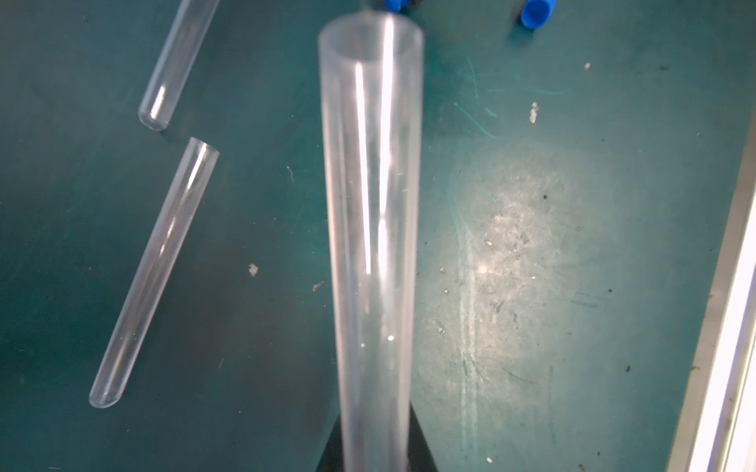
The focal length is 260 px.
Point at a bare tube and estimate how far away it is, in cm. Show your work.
Location: (161, 99)
Edge pixels: (160, 54), (191, 67)
Apparent size = √((191 - 160)² + (67 - 54)²) = 34 px
Physical size ≈ 2.0 cm
Distance from the camera = focal length × physical size / apparent size = 260 × 2.0 / 34 = 15.3 cm
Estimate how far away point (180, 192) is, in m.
0.153
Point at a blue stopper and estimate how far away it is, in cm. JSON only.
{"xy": [536, 17], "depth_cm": 15.4}
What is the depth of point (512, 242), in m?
0.153
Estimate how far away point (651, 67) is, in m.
0.157
